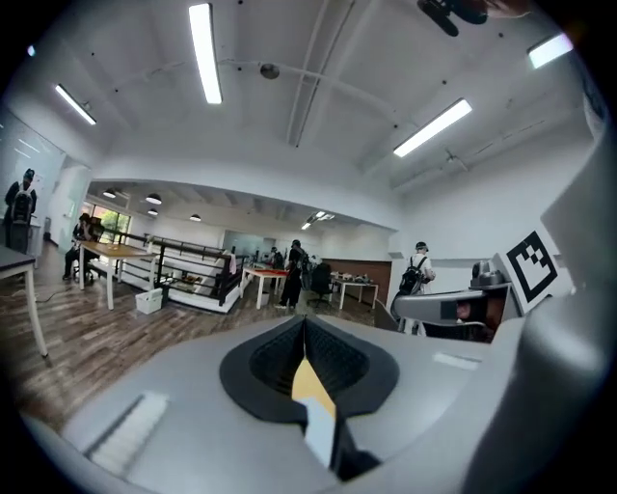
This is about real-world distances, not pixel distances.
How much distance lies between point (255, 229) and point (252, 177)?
3.235m

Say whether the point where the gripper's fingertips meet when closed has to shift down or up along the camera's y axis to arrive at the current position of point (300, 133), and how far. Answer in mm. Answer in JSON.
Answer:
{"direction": "up", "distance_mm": 2180}

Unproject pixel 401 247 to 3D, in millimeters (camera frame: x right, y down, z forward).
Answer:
(2218, 54, 3034)

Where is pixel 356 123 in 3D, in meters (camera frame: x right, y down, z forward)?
(0.870, -2.126, 2.017)

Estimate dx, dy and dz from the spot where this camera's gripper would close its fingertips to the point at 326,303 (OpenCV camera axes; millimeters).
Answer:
(576, 1640, 3918)

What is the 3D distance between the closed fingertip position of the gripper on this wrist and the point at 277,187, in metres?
2.799

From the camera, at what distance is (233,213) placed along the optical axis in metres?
5.332

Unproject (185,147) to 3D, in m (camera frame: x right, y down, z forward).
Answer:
(-2.548, -2.077, 2.193)

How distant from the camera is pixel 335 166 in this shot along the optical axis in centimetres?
293.8

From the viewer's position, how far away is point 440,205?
233.2 cm

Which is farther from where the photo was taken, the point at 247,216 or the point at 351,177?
the point at 247,216

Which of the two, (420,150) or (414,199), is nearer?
(420,150)

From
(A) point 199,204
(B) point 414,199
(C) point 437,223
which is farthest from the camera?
(A) point 199,204

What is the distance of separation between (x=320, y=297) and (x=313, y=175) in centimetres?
312.8

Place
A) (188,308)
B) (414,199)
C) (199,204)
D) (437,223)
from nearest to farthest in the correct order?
1. (188,308)
2. (437,223)
3. (414,199)
4. (199,204)

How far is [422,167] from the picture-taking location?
7.936 feet

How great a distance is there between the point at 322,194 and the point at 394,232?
6.755 ft

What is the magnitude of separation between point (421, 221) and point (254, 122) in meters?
4.153

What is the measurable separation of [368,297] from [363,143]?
417.3cm

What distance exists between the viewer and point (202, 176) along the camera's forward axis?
2.278m

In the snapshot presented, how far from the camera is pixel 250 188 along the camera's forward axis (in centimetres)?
248.4

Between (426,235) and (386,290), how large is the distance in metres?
1.886

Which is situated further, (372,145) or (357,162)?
(357,162)

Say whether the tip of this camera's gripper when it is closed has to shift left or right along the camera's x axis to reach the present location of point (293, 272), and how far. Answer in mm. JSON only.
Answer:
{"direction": "left", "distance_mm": 291}

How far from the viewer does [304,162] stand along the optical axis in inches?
109.34

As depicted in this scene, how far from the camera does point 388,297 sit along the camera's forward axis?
328.2 cm

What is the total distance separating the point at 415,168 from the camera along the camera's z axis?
254.3 centimetres
